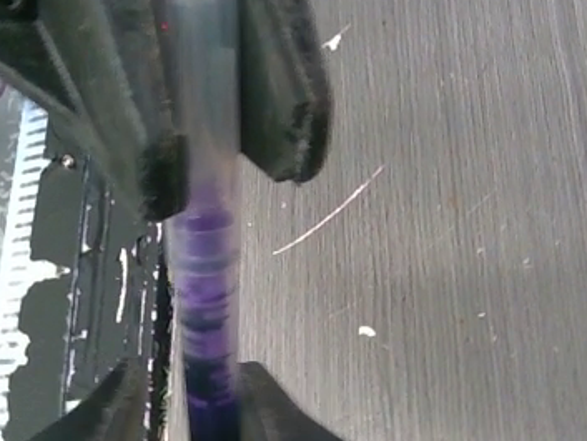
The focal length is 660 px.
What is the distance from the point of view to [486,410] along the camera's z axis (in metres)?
0.322

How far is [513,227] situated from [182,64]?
0.994ft

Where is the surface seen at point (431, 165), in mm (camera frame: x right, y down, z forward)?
(75, -29, 382)

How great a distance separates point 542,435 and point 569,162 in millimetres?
140

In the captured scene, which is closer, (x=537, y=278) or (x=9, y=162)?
(x=537, y=278)

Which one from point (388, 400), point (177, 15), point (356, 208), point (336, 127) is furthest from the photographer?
point (336, 127)

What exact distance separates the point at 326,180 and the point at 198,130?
1.032ft

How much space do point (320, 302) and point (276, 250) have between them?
4.2 cm

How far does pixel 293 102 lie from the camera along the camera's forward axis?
0.080 m

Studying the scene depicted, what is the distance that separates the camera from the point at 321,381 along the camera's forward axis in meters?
0.348

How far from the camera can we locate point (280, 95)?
0.268ft

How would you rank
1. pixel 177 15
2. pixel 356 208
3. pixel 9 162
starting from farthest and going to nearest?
pixel 9 162 → pixel 356 208 → pixel 177 15

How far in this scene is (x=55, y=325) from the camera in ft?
1.335

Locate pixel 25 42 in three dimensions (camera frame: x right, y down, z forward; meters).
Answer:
(-0.048, -0.032, 0.116)

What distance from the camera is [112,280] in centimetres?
41.1

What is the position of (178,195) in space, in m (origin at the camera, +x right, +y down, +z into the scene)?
(-0.014, -0.003, 0.077)

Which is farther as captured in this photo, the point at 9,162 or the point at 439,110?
the point at 9,162

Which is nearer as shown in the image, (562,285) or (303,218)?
(562,285)

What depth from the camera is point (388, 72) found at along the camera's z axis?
1.360 ft

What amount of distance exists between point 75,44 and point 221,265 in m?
0.039

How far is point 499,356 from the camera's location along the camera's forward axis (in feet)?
1.084

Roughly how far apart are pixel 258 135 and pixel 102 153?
0.022m

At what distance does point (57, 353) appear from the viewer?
0.398 m
